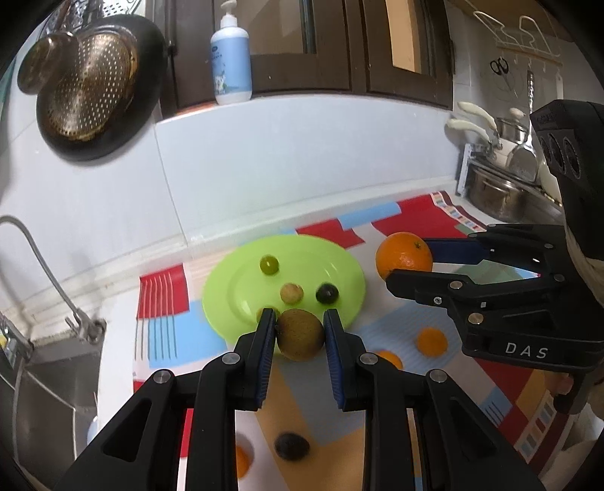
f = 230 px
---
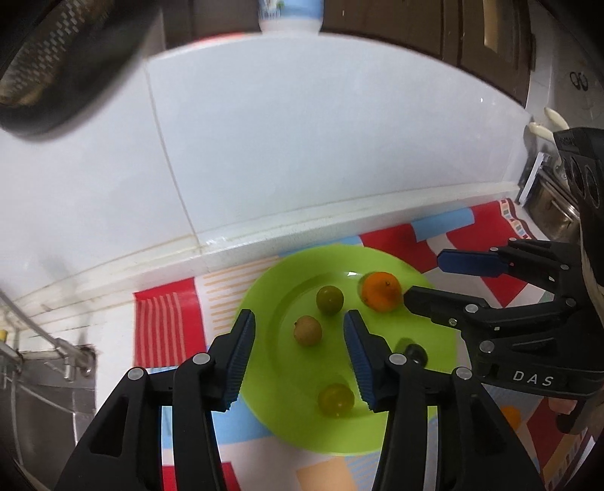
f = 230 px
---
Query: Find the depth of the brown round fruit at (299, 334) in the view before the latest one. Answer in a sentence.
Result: In camera coordinates, the brown round fruit at (299, 334) in the view before the latest one has a depth of 106 mm.
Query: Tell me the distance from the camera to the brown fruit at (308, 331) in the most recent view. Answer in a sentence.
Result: The distance from the camera to the brown fruit at (308, 331) in the most recent view comes out to 195 mm.
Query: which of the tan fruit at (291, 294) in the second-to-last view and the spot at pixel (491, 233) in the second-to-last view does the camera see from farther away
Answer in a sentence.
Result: Given the tan fruit at (291, 294) in the second-to-last view and the spot at pixel (491, 233) in the second-to-last view, the farther one from the lens is the tan fruit at (291, 294) in the second-to-last view.
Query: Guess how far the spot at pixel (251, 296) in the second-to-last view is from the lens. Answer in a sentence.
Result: Relative to the camera, the spot at pixel (251, 296) in the second-to-last view sits at a depth of 304 mm.
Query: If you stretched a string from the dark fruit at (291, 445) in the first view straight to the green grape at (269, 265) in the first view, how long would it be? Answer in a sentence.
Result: The actual distance between the dark fruit at (291, 445) in the first view and the green grape at (269, 265) in the first view is close to 234 mm.
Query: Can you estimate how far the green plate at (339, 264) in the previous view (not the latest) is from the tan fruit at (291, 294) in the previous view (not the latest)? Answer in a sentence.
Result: As the crow flies, the tan fruit at (291, 294) in the previous view (not the latest) to the green plate at (339, 264) in the previous view (not the latest) is 93 mm.
